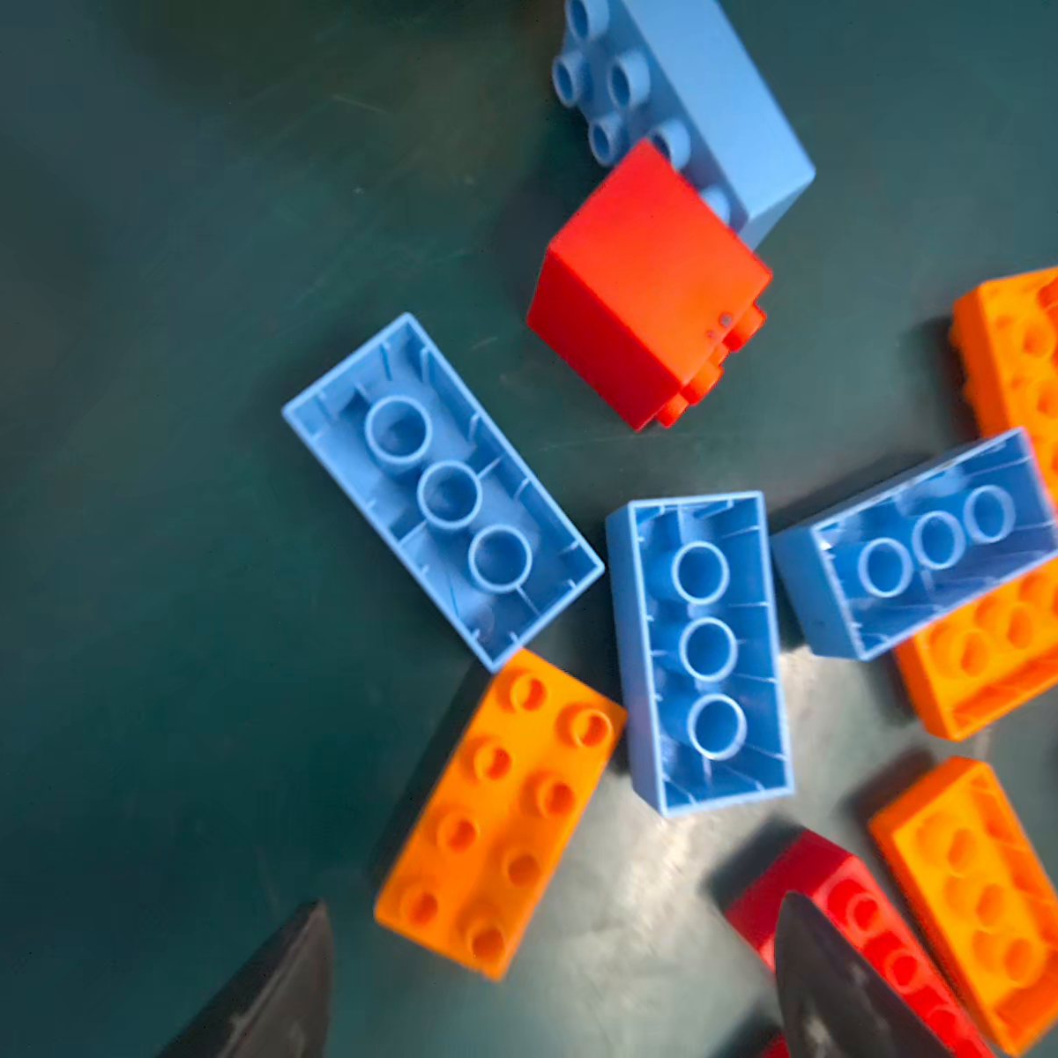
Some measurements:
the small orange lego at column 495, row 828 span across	31 millimetres.
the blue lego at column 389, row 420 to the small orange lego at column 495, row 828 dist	85 millimetres.
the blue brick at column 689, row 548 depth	132 millimetres.
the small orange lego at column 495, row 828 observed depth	131 millimetres.
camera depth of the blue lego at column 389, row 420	123 millimetres.
